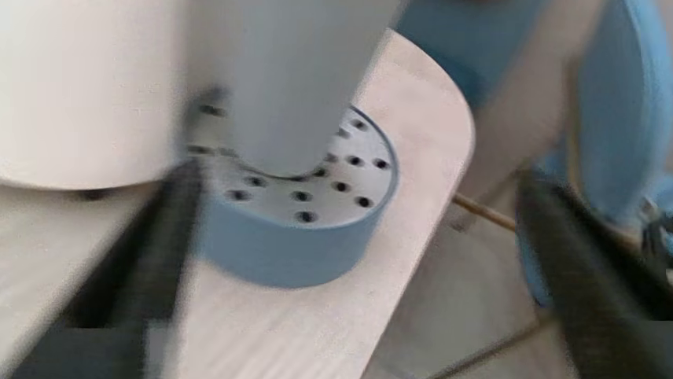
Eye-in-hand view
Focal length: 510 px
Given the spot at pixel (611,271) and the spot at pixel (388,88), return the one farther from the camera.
spot at pixel (388,88)
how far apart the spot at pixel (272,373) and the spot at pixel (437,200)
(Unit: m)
0.18
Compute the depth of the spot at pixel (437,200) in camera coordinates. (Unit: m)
0.38
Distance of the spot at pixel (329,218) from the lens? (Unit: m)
0.27
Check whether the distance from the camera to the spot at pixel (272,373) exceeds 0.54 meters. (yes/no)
No.
